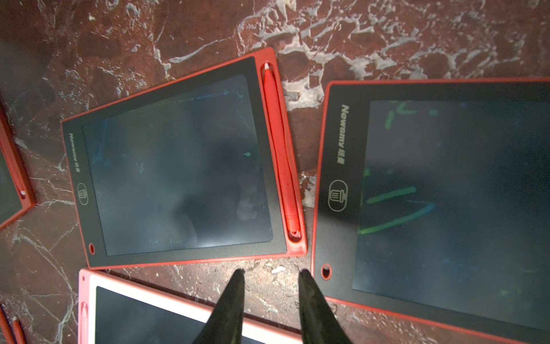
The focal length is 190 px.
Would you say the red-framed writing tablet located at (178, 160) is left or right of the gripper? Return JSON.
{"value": "left"}
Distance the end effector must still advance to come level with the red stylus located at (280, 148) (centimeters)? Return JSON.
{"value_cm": 7.2}
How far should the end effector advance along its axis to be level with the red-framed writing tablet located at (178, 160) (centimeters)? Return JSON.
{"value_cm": 8.7}
